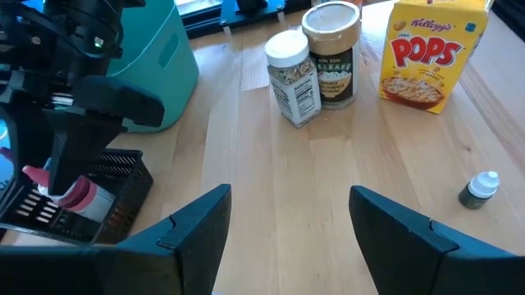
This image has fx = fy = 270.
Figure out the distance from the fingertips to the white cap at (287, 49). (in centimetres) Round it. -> approx 20 centimetres
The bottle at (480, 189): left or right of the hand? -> right
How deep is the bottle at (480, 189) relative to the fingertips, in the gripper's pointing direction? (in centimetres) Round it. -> Approx. 10 centimetres.
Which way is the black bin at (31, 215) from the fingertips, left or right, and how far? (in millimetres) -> Probably 304 millimetres left.
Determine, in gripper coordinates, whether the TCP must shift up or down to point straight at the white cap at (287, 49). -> Go up.
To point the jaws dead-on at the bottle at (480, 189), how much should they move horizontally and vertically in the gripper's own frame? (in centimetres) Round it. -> Move the gripper 17 centimetres right and 5 centimetres down.
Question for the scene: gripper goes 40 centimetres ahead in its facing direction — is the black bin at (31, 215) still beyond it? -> No.
